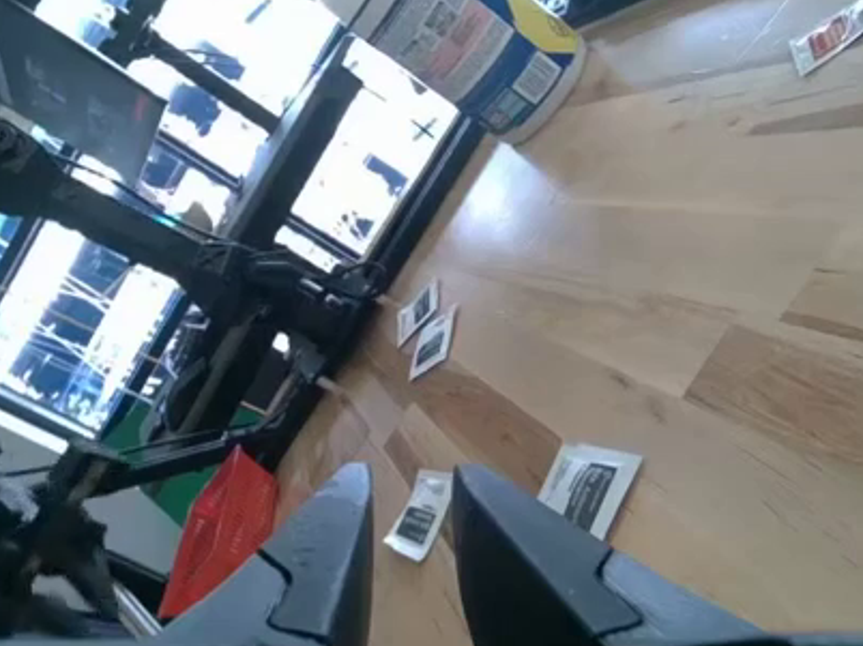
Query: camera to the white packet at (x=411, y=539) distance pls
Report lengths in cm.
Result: 43.0
